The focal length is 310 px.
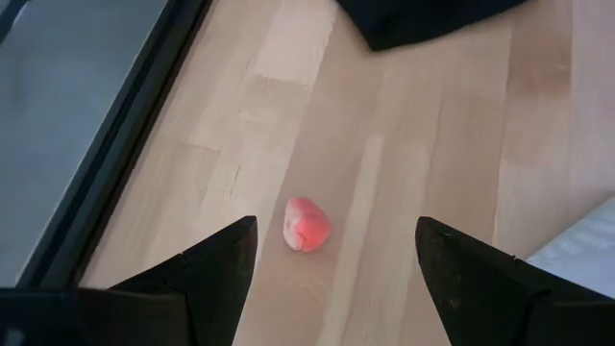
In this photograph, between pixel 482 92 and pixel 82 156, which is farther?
pixel 482 92

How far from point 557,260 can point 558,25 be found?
0.20 meters

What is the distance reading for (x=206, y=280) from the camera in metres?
0.07

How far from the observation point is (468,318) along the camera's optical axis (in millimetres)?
77

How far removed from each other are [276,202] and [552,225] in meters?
0.18

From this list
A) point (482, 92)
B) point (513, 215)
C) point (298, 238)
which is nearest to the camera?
point (298, 238)

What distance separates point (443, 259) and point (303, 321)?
0.384 ft

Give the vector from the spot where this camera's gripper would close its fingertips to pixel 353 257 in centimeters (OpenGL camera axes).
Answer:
(1.6, -3.1, -8.2)

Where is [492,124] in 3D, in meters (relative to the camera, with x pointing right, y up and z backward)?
(0.131, 0.037, -0.222)

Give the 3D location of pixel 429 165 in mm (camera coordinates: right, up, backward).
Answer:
(81, 7, -211)

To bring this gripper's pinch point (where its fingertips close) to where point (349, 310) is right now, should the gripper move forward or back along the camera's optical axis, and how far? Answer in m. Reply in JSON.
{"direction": "forward", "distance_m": 0.072}

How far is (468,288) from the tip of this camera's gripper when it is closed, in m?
0.04

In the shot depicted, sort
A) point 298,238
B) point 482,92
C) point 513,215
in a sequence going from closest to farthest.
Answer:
point 298,238 → point 513,215 → point 482,92

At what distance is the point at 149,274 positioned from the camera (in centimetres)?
6.3

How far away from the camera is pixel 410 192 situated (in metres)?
0.20

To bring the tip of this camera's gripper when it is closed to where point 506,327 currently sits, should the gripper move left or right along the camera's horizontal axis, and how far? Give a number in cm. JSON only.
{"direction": "right", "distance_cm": 3.1}

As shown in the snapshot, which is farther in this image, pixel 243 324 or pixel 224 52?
pixel 224 52

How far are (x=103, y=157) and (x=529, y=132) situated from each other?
11.28 inches

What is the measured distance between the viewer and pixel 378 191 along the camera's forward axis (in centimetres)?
20.5

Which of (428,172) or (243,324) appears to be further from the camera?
(428,172)

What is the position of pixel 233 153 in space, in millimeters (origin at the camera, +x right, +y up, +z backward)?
(-51, 15, -209)

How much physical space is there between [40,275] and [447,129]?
10.36 inches

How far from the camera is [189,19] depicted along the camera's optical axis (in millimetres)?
226

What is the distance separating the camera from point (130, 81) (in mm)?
203

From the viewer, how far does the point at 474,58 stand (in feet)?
0.78

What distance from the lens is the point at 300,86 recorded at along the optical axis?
0.23 m

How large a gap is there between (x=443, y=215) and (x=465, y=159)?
0.146 feet
